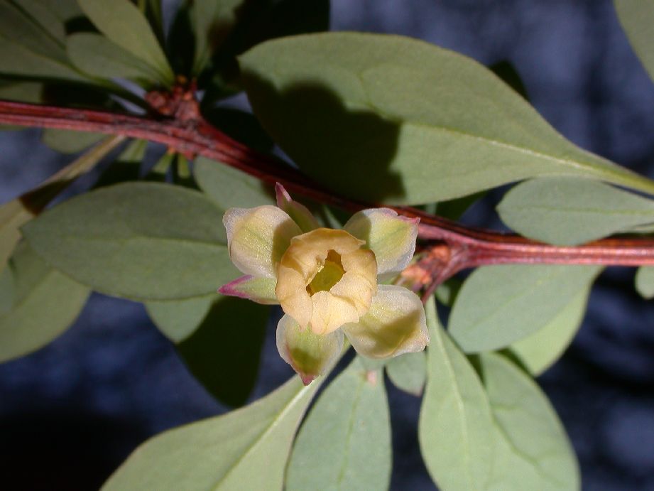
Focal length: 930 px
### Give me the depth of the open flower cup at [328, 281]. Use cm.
Close to 3.9 centimeters.

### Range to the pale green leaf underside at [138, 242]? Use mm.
Maybe 47 millimeters.

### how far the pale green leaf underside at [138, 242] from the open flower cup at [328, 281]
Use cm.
It comes to 1.2 centimeters.

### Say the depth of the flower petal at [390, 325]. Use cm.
The depth is 3.9 centimeters.

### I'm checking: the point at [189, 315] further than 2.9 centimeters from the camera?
yes

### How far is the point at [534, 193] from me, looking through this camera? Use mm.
That's 47 millimeters.

